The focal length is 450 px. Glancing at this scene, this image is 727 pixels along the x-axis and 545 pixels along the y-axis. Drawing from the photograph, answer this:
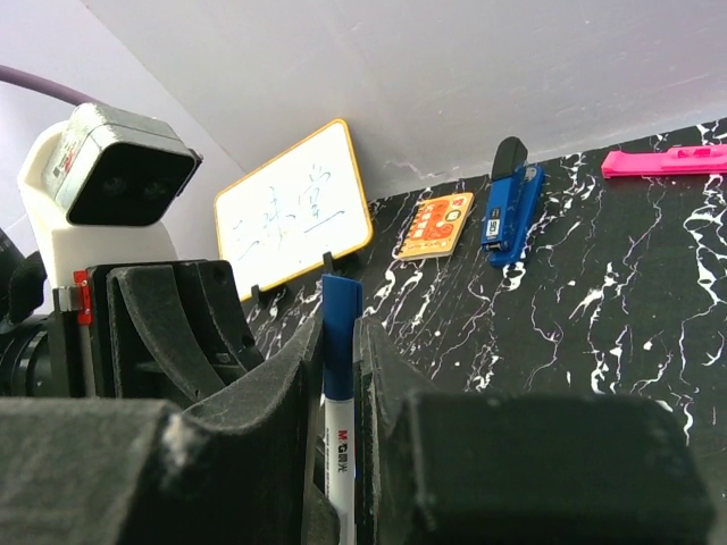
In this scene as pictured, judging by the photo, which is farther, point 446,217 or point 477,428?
point 446,217

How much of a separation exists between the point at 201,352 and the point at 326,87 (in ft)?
1.850

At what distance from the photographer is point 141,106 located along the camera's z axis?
77.1cm

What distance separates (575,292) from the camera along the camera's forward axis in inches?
15.33

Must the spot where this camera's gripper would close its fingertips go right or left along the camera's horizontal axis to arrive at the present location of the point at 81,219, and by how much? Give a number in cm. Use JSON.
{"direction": "left", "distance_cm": 10.1}

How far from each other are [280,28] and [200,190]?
1.153ft

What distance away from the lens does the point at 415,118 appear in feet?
2.020

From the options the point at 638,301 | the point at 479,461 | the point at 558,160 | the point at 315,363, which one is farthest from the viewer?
the point at 558,160

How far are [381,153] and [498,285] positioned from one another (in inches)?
13.21

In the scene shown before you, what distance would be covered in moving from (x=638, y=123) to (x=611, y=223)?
139mm

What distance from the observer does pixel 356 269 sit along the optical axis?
635 millimetres

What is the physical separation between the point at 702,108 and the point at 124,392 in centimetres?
54.1

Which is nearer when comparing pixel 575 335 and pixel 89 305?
pixel 89 305

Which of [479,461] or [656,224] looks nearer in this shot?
[479,461]

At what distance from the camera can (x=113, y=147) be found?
0.515ft

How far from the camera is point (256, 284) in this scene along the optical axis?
2.344 feet

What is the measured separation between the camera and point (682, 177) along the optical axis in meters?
0.401

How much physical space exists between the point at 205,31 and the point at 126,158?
615mm

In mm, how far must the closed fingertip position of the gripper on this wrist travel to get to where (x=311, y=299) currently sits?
507

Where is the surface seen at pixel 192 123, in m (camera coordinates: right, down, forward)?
(-0.323, -0.289, 0.836)

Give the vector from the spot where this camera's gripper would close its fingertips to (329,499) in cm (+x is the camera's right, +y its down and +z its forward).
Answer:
(-0.4, 6.2, 0.8)

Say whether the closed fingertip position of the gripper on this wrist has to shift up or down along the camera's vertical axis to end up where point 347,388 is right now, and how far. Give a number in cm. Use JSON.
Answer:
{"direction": "down", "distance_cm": 2.1}

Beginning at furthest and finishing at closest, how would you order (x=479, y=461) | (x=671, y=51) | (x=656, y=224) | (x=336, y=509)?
(x=671, y=51), (x=656, y=224), (x=336, y=509), (x=479, y=461)

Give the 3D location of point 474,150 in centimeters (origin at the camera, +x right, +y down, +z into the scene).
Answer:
(15.0, -17.2, 60.7)

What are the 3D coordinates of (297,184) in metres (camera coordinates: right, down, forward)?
(-0.106, -0.145, 0.703)

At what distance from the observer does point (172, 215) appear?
0.800 meters

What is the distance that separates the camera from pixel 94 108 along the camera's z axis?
163 millimetres
